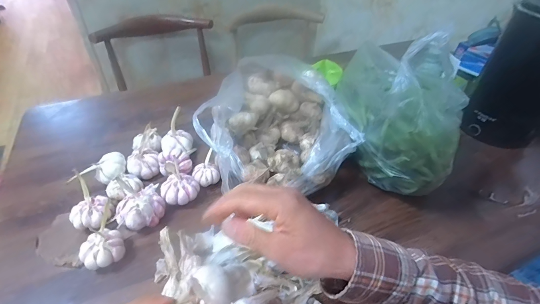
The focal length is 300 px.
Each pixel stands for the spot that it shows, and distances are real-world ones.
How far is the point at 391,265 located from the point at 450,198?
0.312 m

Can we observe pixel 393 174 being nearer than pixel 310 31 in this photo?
Yes

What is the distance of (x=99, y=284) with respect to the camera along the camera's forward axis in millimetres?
375

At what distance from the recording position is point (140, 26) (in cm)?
110.4

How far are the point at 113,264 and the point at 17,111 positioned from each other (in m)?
2.341

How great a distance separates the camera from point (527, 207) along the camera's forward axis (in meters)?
0.502

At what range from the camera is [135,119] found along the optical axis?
64.1 centimetres

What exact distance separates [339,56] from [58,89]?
2407 millimetres

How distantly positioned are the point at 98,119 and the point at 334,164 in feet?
1.738

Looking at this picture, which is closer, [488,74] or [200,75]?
[488,74]

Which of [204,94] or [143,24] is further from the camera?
[143,24]

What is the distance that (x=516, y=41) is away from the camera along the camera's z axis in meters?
0.519

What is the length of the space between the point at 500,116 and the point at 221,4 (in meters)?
1.107

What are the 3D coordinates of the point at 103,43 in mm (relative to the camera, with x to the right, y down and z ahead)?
(-618, -403, 1111)

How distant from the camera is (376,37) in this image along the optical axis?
4.293 ft

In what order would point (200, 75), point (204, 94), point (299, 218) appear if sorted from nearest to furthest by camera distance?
point (299, 218) → point (204, 94) → point (200, 75)

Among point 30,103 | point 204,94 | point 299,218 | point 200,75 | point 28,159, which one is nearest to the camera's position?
point 299,218

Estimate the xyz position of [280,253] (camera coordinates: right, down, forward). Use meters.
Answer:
(0.009, 0.086, 0.252)

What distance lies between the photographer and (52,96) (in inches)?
90.78

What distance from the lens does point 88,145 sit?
1.905 ft

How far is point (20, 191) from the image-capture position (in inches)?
19.24

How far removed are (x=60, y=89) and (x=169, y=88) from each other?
2143mm

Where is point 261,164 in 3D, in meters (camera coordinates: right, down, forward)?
(-0.014, 0.021, 0.495)
